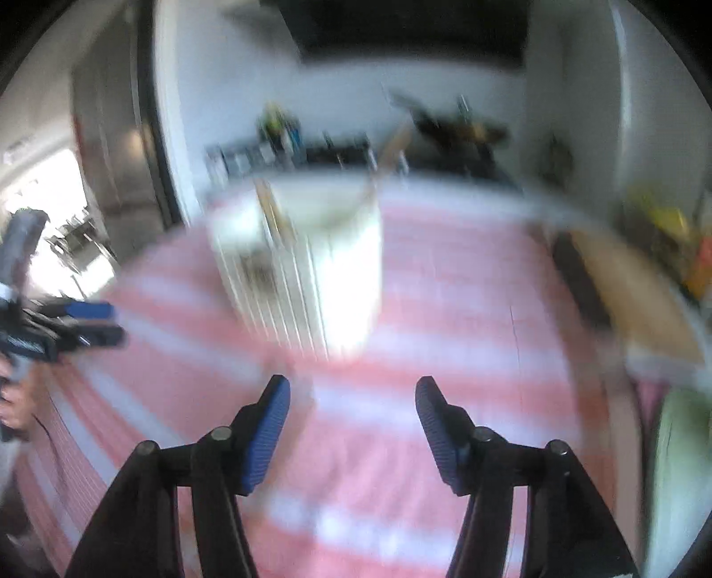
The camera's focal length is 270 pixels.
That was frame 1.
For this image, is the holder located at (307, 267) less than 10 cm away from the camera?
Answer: no
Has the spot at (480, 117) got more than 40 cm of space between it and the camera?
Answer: yes
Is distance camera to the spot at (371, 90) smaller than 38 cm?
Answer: no
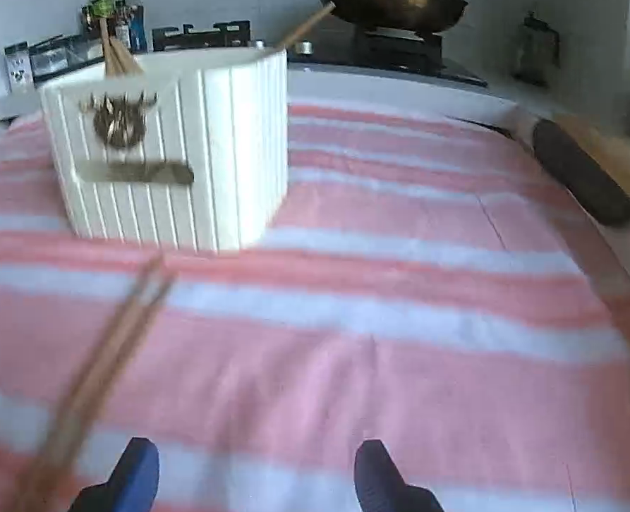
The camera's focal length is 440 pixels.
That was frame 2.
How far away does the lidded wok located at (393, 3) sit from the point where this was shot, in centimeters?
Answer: 72.3 cm
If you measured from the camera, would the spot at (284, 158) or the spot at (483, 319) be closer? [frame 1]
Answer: the spot at (483, 319)
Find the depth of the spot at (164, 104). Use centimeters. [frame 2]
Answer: 23.5 cm
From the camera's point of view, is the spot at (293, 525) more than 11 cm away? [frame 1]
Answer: yes
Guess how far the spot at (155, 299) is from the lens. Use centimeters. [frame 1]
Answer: 36.6 cm
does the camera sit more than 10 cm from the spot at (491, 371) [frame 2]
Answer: yes
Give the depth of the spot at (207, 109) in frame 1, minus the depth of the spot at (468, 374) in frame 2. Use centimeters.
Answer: 46.9 cm
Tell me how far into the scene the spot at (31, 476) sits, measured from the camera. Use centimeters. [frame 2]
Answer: 13.9 cm
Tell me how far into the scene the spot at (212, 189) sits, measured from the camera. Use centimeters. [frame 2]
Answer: 26.4 cm
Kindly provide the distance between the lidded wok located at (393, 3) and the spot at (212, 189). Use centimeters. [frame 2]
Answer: 67.9 cm
